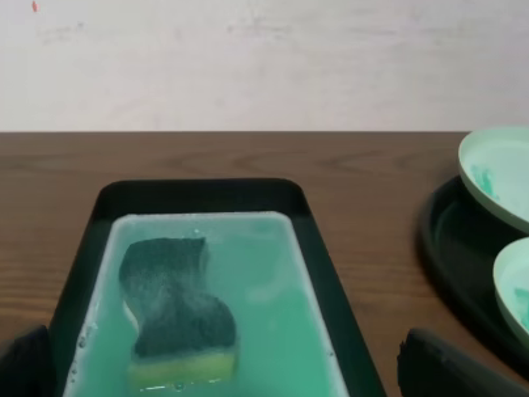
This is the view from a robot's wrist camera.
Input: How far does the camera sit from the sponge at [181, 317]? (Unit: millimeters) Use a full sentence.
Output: The depth of the sponge at [181, 317] is 308 millimeters.
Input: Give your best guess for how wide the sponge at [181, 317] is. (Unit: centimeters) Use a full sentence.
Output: To fit around the sponge at [181, 317], the fingers should spread 7.2 centimeters.
